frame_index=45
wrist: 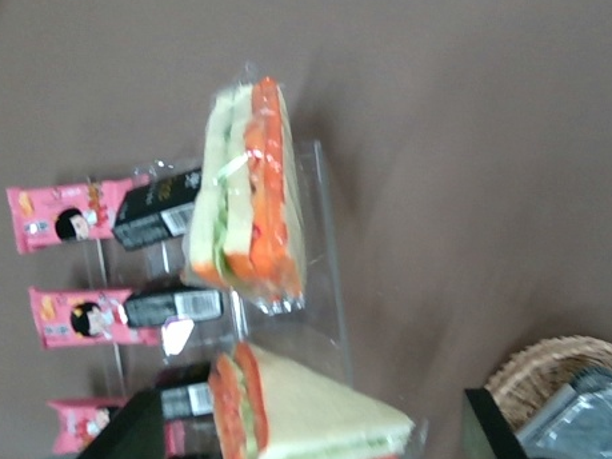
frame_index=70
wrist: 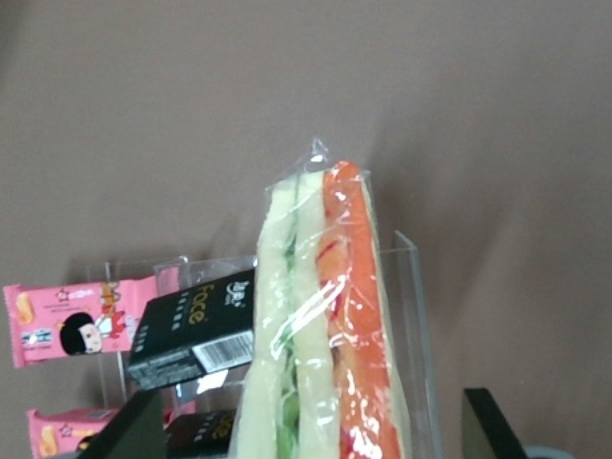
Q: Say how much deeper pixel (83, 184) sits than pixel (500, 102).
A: 57 mm.
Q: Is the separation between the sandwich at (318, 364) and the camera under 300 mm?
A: Yep.
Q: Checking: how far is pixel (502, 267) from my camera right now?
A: 382 mm.
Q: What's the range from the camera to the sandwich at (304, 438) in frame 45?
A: 285 mm.
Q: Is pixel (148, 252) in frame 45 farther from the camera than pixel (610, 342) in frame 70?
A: Yep.
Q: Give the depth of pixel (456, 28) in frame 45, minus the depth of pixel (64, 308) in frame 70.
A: 112 mm.
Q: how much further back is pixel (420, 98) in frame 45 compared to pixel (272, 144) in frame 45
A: 182 mm.
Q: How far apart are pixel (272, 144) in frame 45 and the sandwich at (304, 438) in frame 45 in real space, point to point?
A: 167 mm.
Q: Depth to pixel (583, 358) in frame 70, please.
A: 376 mm.
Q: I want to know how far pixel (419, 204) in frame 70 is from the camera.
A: 389 mm.
